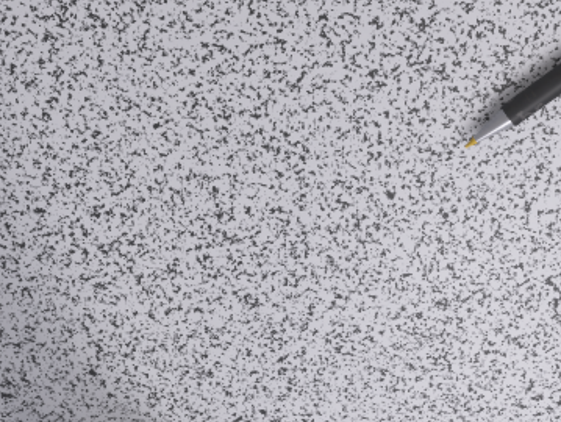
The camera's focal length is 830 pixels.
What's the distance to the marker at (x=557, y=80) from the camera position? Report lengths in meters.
Roughly 0.358 meters from the viewpoint.
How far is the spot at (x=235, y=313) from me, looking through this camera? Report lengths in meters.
0.437 meters from the camera.
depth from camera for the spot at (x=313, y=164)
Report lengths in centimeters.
Maybe 39.6 centimeters.
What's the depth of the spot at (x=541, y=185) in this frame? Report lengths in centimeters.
Somewhere near 39.3 centimeters.
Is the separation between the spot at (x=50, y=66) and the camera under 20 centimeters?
no
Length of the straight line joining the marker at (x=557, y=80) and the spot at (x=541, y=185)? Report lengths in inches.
Roughly 2.3 inches.
